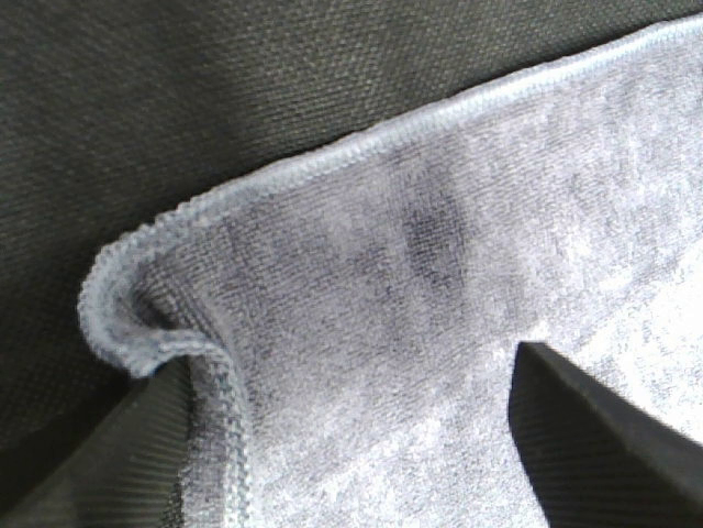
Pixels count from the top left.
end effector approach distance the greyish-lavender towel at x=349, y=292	16 millimetres
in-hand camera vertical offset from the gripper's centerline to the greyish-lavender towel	Up 14 millimetres
